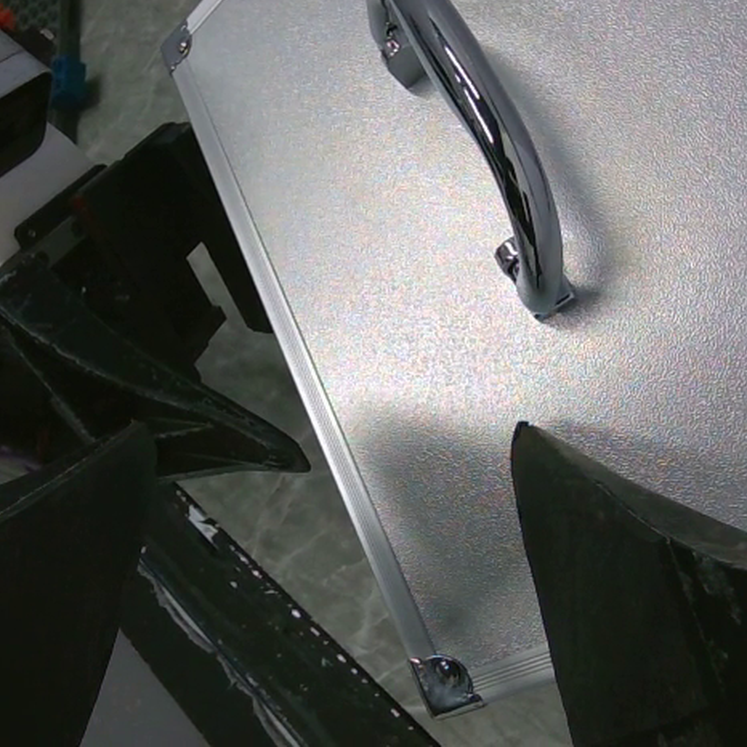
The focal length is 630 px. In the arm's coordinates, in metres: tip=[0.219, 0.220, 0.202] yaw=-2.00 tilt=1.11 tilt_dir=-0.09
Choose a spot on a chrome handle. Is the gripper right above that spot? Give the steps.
Chrome handle: pixel (419, 29)
Going straight down, the gripper lands at: (396, 439)
Error right in the picture ≈ 0.034 m
Error up in the picture ≈ 0.083 m
Picture right, in the arm's axes = (cos(yaw), sin(yaw)) = (cos(-2.00), sin(-2.00)) = (-0.416, -0.909)
Picture up, in the arm's axes = (-sin(yaw), cos(yaw)) = (0.909, -0.416)
Move = error right × picture right + error up × picture up = 0.034 × (-0.416, -0.909) + 0.083 × (0.909, -0.416) = (0.061, -0.065) m
Goal = tip + move = (0.219, 0.220) + (0.061, -0.065) = (0.280, 0.155) m
Length of the move = √(0.061² + (-0.065)²) = 0.089 m
Lined up (within 0.02 m)? 0.089 ≥ 0.02, so no
